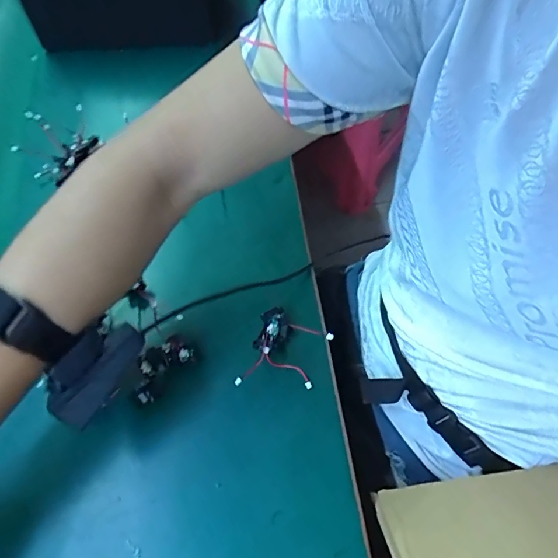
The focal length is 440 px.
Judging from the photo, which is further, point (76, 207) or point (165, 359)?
point (165, 359)

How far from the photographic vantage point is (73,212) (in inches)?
11.01

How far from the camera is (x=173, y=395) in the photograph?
353 mm

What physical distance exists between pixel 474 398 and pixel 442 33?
29.1 cm

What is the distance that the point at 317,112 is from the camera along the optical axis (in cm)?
26.2

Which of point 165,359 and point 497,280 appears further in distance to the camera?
point 165,359

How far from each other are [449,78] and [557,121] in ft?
0.19

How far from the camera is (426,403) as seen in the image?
1.378 feet

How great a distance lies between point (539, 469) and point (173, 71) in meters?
0.77

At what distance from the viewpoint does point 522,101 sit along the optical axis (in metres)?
0.22

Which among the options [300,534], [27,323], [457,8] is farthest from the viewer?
[300,534]

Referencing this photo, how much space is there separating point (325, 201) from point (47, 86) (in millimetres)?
766

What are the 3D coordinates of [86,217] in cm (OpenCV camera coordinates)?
(-12.2, -3.9, 27.9)

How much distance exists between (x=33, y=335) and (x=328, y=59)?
234mm

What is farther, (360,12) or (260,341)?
(260,341)

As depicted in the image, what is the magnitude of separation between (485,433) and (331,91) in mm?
322

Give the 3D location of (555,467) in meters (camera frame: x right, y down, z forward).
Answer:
(0.228, 0.155, 0.363)

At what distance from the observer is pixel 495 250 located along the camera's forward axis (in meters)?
0.28

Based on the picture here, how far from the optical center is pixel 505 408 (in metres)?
0.37

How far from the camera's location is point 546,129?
21.6 centimetres

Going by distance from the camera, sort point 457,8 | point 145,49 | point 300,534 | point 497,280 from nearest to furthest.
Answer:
point 457,8 < point 497,280 < point 300,534 < point 145,49

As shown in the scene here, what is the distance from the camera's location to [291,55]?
24.8 centimetres

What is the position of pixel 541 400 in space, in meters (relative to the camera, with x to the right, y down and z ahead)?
(0.205, 0.095, 0.344)
